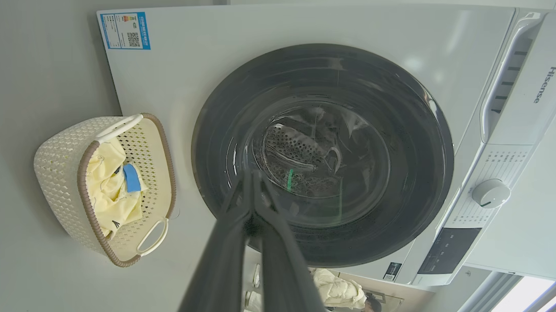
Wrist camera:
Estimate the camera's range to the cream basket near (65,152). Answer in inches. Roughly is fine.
15 in
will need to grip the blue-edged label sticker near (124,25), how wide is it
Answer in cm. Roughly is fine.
6 cm
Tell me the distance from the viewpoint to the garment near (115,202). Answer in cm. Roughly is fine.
53 cm
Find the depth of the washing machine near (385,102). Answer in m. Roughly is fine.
0.40 m
